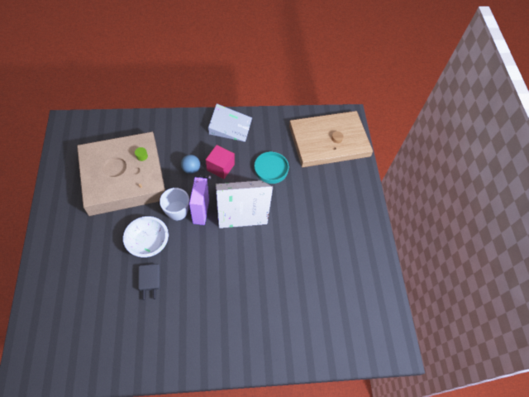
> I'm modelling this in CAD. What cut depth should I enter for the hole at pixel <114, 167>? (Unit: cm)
0.8 cm.
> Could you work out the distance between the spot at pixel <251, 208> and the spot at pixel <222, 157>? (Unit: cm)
15.0 cm.
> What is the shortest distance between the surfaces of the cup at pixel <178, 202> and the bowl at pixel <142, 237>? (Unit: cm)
1.7 cm.
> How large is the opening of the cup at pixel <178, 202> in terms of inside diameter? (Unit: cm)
5.1 cm.
